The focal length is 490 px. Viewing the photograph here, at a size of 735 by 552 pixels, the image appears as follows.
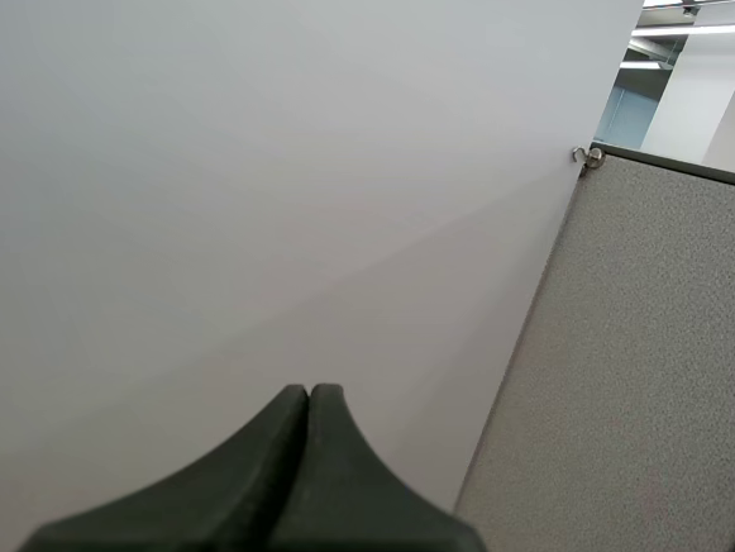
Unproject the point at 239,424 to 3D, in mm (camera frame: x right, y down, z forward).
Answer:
(-135, 157, 518)

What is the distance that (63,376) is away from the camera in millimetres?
442

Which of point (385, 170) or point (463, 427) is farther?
point (463, 427)

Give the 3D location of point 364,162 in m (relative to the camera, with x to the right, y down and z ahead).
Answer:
(-0.002, -0.103, 0.444)

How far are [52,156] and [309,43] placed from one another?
0.217 meters

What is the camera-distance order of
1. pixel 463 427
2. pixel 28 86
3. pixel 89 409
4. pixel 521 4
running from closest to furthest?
pixel 28 86 < pixel 521 4 < pixel 89 409 < pixel 463 427

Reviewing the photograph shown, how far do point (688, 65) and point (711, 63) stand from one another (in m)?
0.190

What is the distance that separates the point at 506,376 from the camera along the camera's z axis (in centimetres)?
59.7

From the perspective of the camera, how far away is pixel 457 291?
0.530 metres

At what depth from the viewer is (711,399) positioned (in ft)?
1.254

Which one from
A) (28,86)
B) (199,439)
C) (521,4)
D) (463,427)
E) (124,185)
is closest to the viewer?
(28,86)

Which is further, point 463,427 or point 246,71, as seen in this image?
point 463,427

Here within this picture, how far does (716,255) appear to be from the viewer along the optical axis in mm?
388

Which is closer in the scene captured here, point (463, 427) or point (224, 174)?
point (224, 174)

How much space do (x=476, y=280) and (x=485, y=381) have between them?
0.141 metres

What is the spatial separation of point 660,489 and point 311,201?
38.9cm

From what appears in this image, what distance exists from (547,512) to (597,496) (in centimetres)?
7.5

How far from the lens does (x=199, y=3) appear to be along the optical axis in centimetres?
35.7

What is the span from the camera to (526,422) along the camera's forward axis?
0.562m

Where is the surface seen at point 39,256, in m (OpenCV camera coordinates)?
(-0.266, -0.016, 0.395)

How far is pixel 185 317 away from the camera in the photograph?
0.453 metres

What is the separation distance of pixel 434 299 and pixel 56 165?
36.4cm

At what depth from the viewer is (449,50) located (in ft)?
1.396
